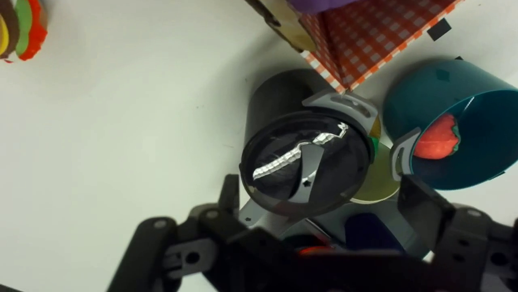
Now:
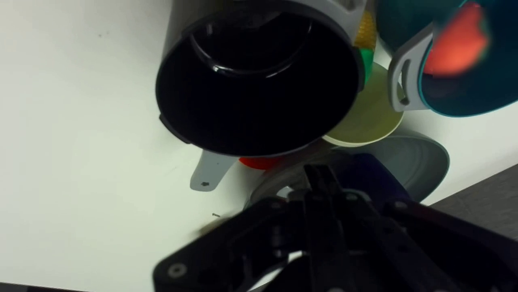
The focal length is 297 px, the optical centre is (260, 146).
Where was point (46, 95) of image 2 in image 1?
[146, 142]
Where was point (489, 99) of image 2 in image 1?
[461, 179]
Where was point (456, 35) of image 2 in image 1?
[436, 134]
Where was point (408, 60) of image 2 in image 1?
[403, 148]
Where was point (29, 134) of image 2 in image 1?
[121, 168]
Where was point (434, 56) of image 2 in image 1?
[422, 146]
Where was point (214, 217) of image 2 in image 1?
hidden
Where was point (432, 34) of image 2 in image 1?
[418, 133]
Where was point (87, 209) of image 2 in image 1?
hidden
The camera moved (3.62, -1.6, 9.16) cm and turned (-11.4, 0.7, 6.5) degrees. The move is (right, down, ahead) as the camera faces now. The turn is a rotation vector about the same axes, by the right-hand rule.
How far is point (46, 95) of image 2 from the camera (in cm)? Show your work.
Match in image 1: (146, 142)
Lens distortion: small
Without the rotation = (146, 142) rotated by (11.4, -0.7, -6.5) degrees = (137, 96)
Disparity in x = 137 - 46 = 91 px
Pixels from centre = 137 - 260 = -123 px
Depth = (focal length * move right - pixels from centre * move ahead) / disparity = (297 * 3.62 - (-123) * 9.16) / 91 = (1075.14 - (-1126.68)) / 91 = 2201.82 / 91 = 24.2 cm
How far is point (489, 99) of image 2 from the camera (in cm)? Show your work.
Match in image 1: (461, 179)
Lens distortion: small
Without the rotation = (461, 179) rotated by (11.4, -0.7, -6.5) degrees = (456, 97)
Disparity in x = 456 - 489 = -33 px
Pixels from centre = 456 - 260 = 196 px
Depth = (focal length * move right - pixels from centre * move ahead) / disparity = (297 * 3.62 - 196 * 9.16) / (-33) = (1075.14 - 1795.36) / (-33) = -720.22 / (-33) = 21.8 cm
